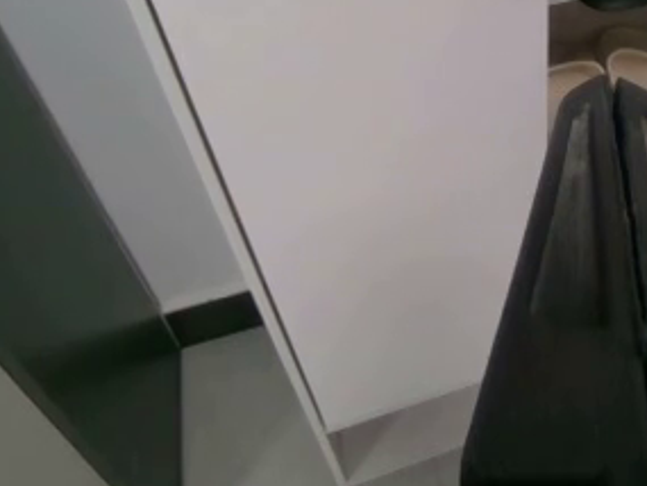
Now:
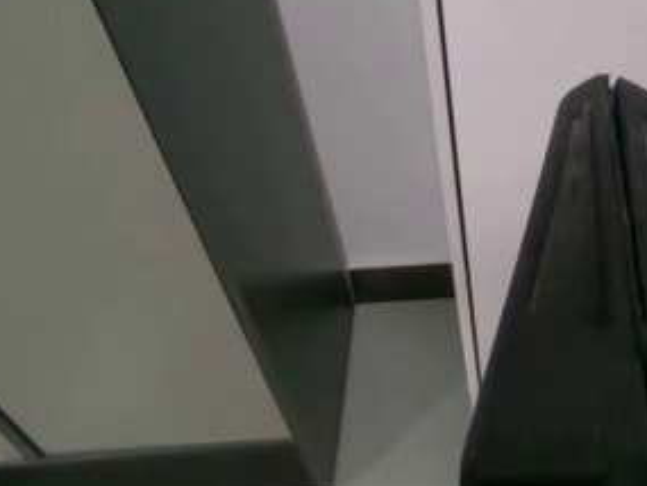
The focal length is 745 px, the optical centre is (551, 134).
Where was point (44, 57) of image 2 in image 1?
out of view
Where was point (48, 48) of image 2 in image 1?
out of view
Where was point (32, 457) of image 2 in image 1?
out of view
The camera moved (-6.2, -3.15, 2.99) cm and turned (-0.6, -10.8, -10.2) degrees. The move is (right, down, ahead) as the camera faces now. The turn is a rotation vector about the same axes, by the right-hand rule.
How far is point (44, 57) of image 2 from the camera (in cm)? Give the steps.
Same point in image 1: out of view, so can't triangulate
Depth by eye ≈ 41.3 cm
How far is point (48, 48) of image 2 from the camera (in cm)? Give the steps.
Same point in image 1: out of view, so can't triangulate
Depth by eye ≈ 41.0 cm
